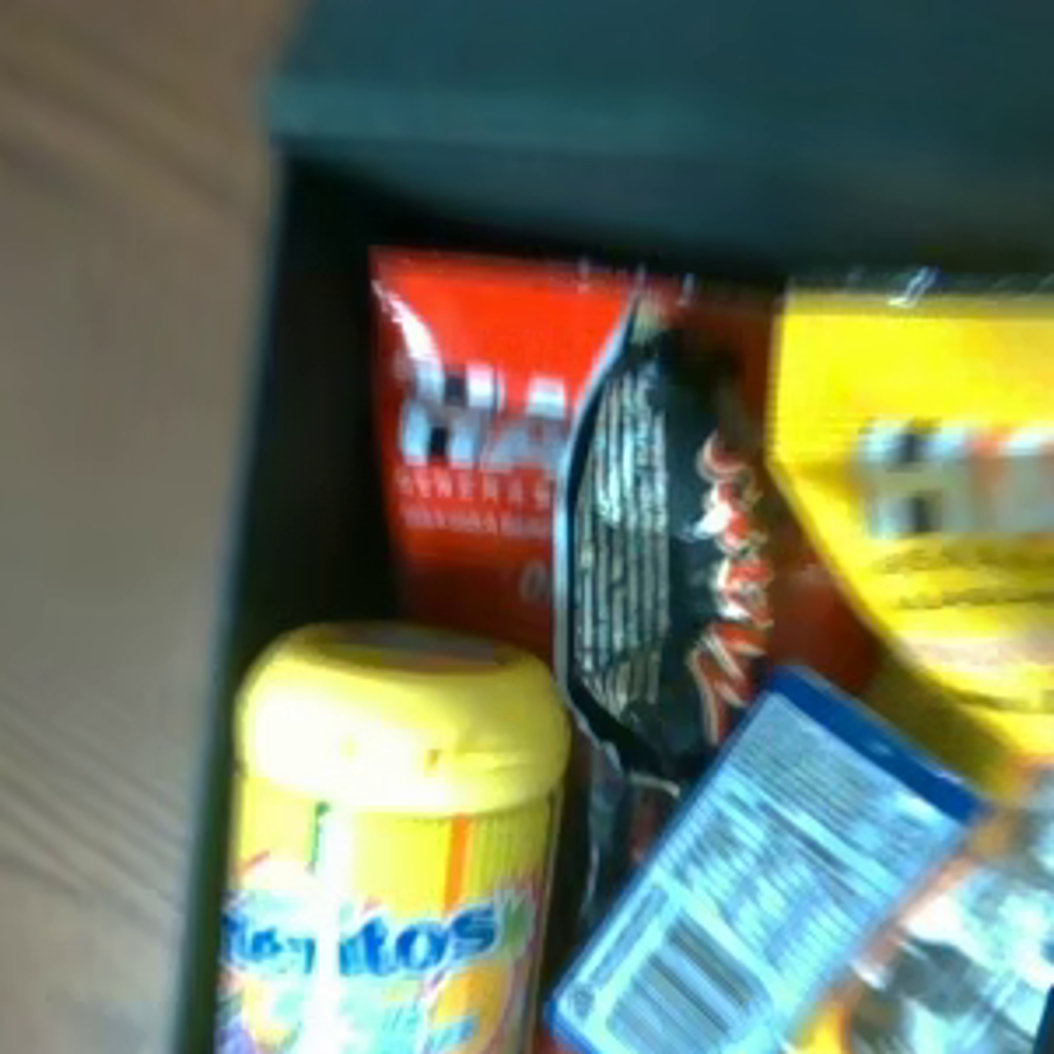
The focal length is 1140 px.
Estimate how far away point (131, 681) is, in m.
0.304
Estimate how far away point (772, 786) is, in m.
0.185
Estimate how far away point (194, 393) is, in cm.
28.7
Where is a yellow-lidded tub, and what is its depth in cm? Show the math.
Position in the image: (404, 730)
Edges: (227, 899), (536, 940)
Size in the image = √((536 - 227)² + (940 - 899)²) = 312 px
Physical size ≈ 5.3 cm
Distance from the camera = focal length · physical size / size in the image = 1140 · 5.3 / 312 = 19.4 cm
